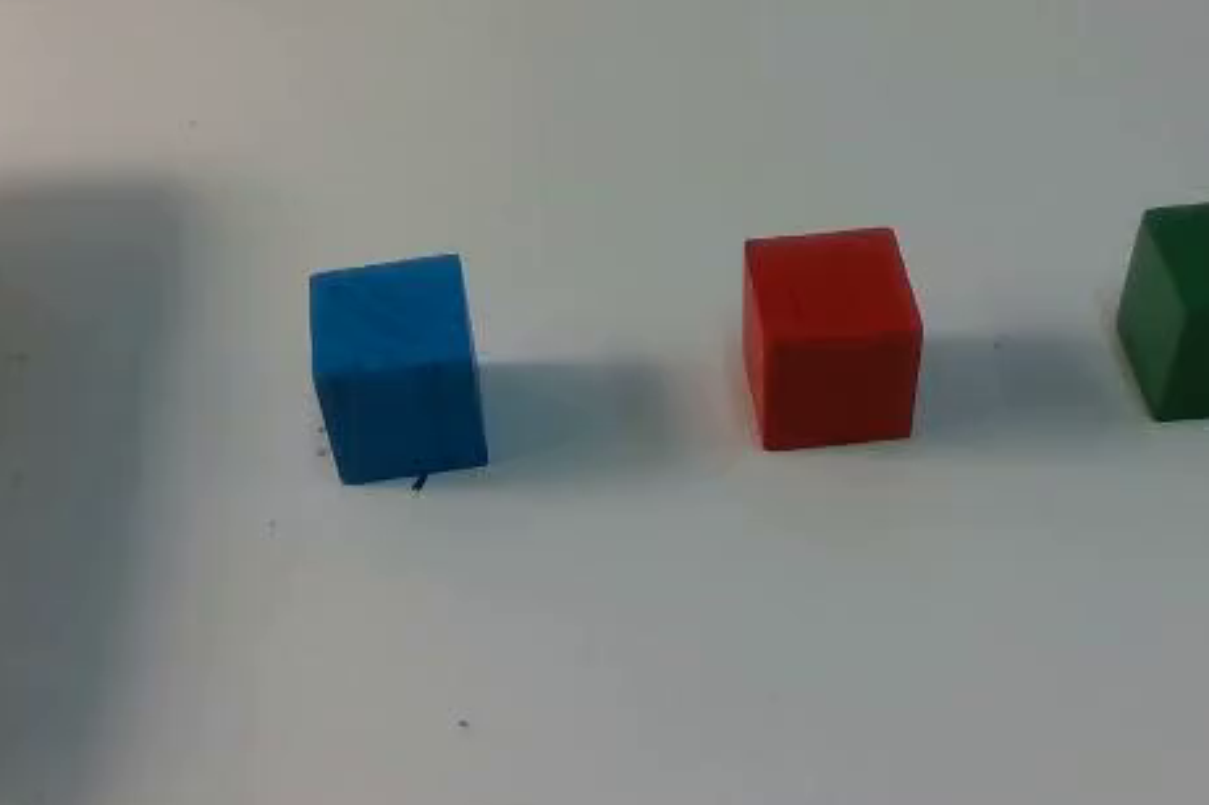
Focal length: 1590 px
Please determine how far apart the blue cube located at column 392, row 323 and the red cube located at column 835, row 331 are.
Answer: Around 13.4 cm.
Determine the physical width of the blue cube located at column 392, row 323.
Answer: Around 4.8 cm.
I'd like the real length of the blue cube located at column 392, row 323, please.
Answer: Around 6.7 cm.
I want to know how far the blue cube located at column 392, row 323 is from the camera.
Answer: Around 48.8 cm.
